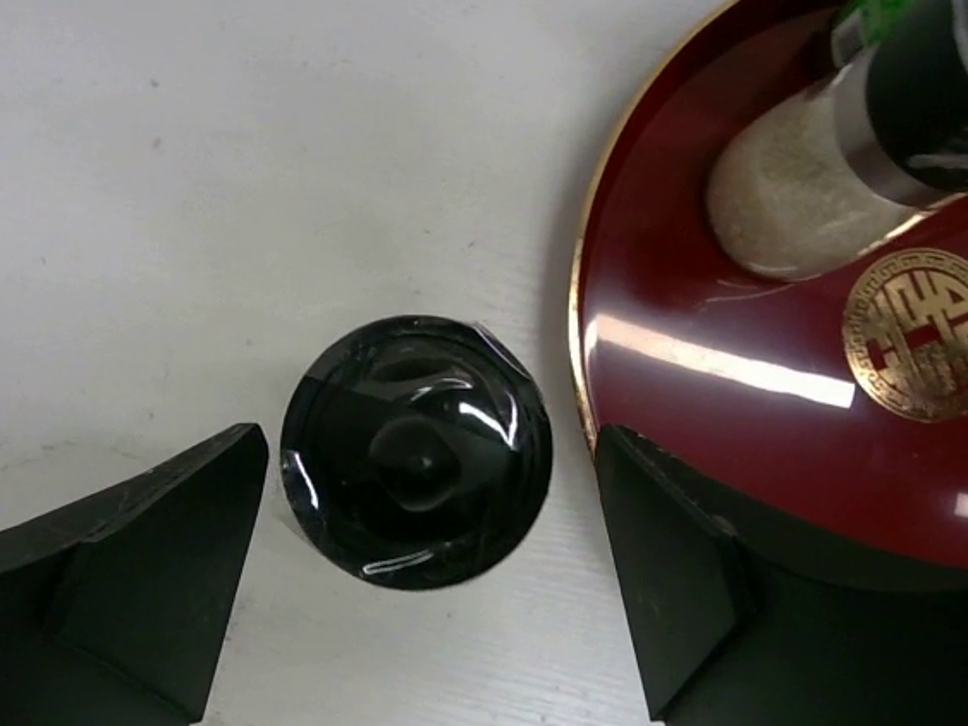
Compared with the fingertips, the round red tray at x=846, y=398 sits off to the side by six inches to the right.
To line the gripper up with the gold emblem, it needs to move eight inches to the right.
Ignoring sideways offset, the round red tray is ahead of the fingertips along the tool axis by three inches.
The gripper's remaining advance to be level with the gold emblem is four inches.
